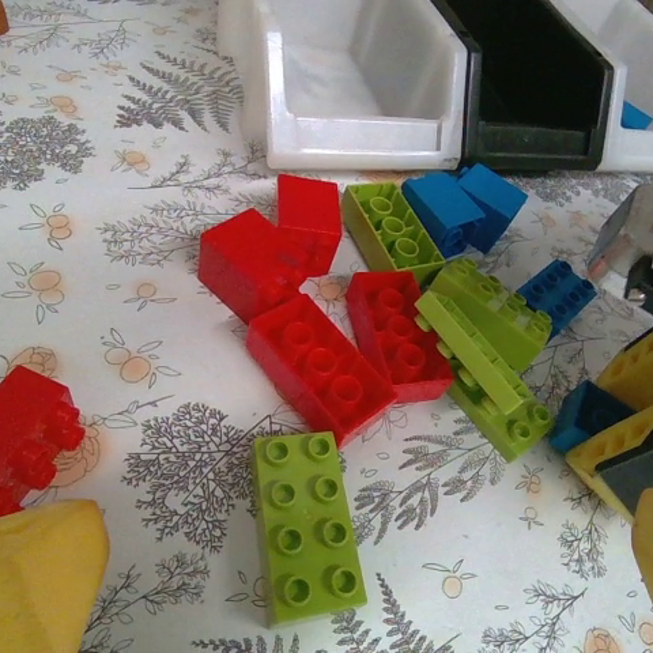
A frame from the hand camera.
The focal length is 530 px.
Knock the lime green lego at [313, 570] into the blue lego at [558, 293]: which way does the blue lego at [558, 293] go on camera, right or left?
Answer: right
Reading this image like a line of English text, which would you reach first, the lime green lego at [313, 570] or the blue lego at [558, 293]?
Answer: the lime green lego
